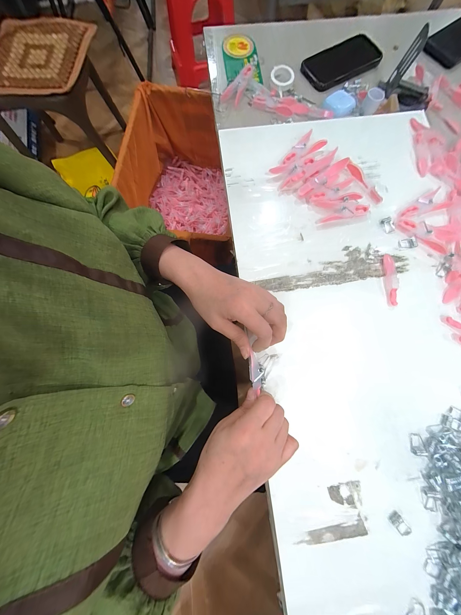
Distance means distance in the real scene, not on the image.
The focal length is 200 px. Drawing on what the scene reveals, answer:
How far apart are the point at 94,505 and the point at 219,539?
3.621 feet

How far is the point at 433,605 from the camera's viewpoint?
8.69 inches

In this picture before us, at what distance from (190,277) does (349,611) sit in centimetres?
40.7

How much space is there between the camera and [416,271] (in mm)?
299

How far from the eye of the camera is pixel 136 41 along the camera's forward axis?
136.2cm

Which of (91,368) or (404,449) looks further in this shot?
(404,449)

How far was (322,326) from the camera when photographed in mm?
290

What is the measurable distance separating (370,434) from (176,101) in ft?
4.20

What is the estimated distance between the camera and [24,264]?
0.15 metres

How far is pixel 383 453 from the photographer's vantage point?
252mm

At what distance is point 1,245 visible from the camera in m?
0.14

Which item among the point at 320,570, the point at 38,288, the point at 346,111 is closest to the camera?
the point at 38,288

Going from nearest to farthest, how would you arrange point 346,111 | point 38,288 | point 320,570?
point 38,288
point 320,570
point 346,111

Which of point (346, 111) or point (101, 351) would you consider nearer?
point (101, 351)

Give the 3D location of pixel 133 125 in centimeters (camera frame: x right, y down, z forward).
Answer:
(-38.9, -73.2, 81.9)

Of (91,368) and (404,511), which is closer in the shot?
(91,368)

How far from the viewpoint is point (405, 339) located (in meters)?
0.28

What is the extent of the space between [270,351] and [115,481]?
0.20 meters

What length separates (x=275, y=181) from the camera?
1.065 ft

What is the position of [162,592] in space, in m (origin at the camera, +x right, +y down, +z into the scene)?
(-0.065, 0.273, 0.195)

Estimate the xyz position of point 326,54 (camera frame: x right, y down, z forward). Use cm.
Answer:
(18.8, -49.6, 39.9)

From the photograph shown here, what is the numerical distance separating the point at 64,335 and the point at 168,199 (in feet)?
3.40

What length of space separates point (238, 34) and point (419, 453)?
31.27 inches
